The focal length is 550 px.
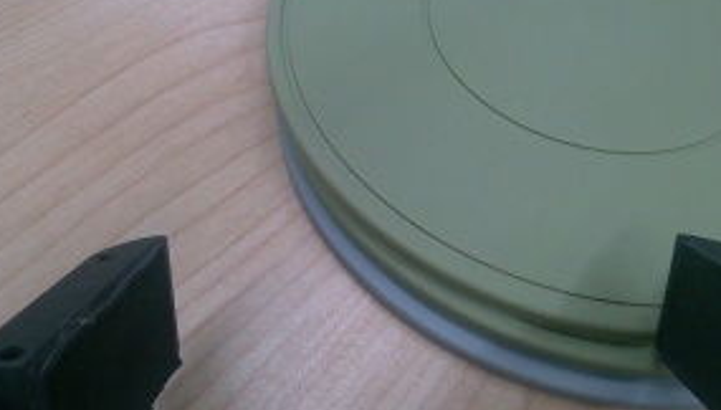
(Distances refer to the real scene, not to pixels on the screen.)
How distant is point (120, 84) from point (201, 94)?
0.071ft

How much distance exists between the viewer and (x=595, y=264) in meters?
0.094

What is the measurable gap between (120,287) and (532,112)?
3.17 inches

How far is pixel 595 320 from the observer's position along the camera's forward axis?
97mm

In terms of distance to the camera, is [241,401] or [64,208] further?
[64,208]

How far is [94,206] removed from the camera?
12.4 cm

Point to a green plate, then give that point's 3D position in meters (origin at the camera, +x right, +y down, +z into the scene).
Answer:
(578, 115), at (0.043, -0.018, 0.108)

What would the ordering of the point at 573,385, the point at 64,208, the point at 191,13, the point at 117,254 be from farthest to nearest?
the point at 191,13 → the point at 64,208 → the point at 573,385 → the point at 117,254

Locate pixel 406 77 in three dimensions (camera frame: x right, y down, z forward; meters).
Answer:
(0.009, -0.026, 0.115)

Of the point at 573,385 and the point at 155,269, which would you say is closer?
the point at 155,269

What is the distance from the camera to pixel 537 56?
12.0 cm

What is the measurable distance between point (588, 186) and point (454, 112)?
1.12 inches

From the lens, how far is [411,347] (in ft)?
0.358

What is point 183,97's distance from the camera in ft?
0.466

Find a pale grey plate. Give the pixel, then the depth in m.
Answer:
(426, 325), 0.108 m

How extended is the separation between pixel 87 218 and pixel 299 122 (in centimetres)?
5.5

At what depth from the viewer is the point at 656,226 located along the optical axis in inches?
3.83

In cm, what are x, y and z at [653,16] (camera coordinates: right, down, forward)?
(6.8, -4.4, 13.0)

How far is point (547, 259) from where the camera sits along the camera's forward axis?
0.347 ft
